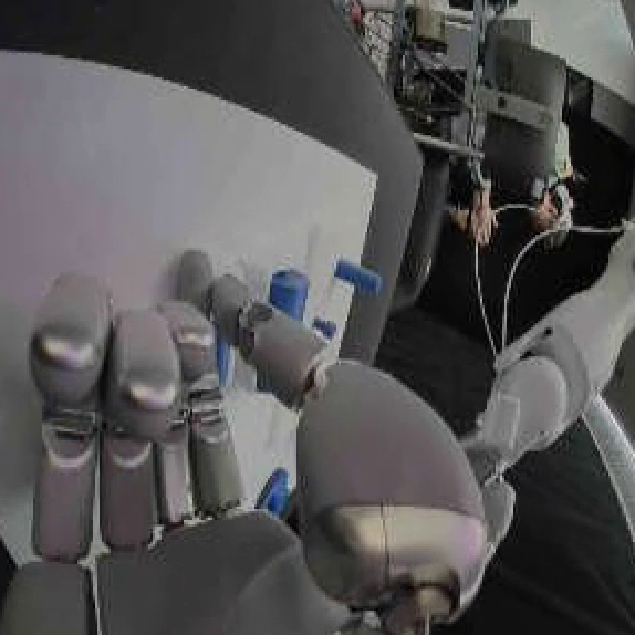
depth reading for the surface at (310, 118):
7.2 inches.
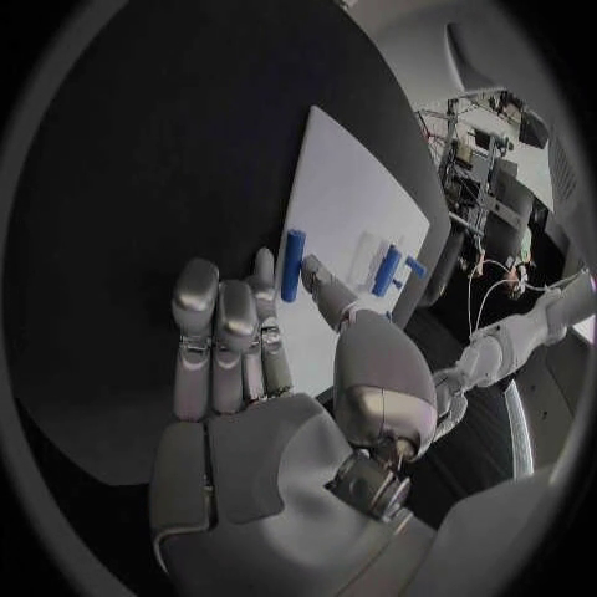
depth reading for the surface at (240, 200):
4.1 inches.
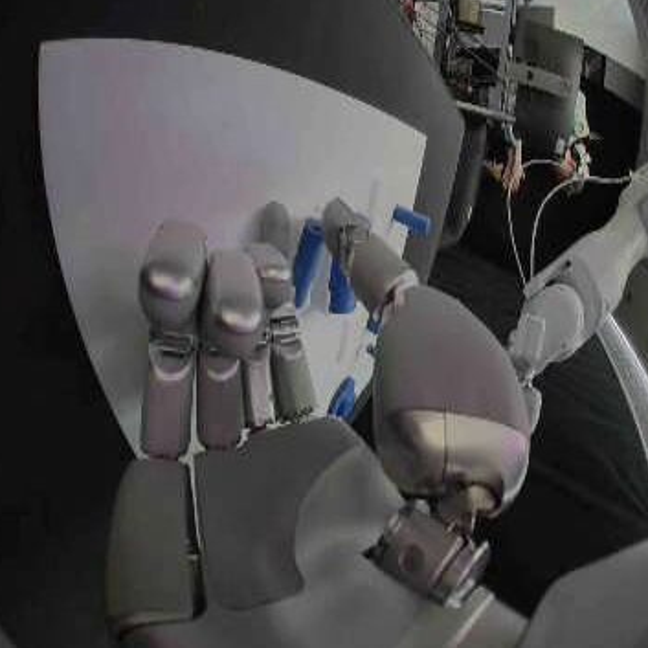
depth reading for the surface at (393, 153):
8.6 inches.
